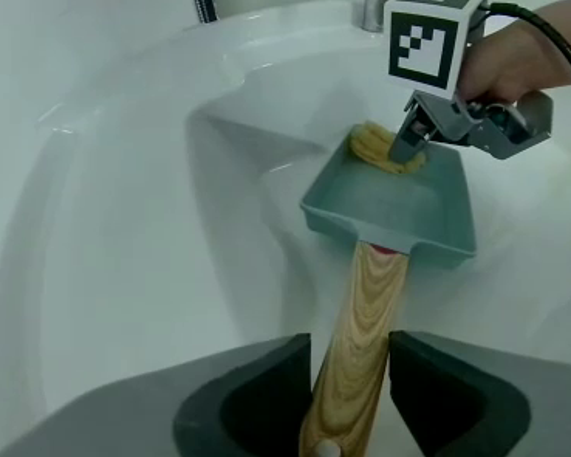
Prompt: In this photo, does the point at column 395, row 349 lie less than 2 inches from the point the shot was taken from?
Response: No.

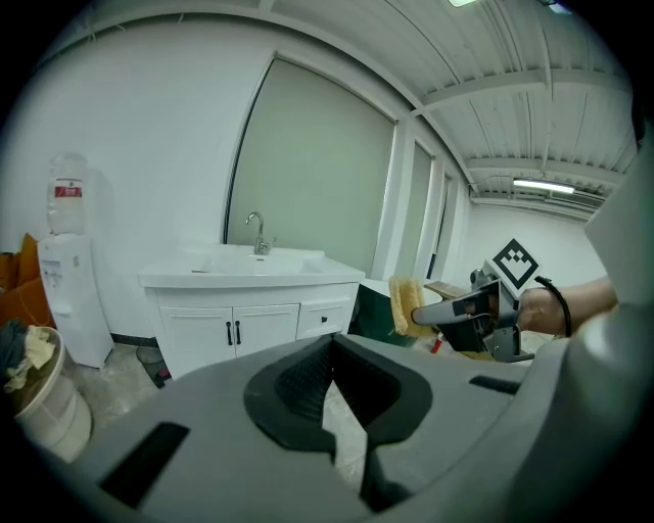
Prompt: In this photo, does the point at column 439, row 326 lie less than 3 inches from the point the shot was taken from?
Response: No.

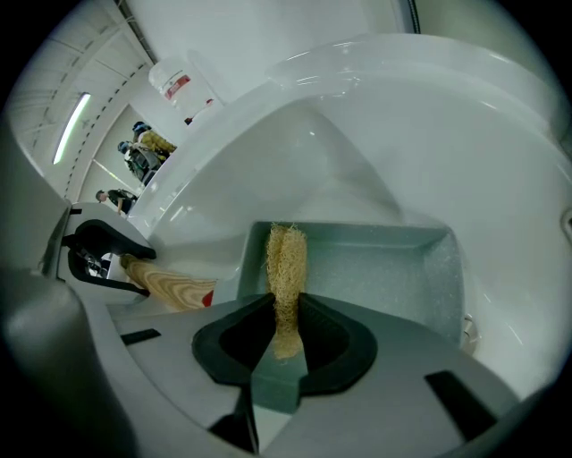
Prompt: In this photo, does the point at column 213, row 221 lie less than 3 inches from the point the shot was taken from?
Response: No.

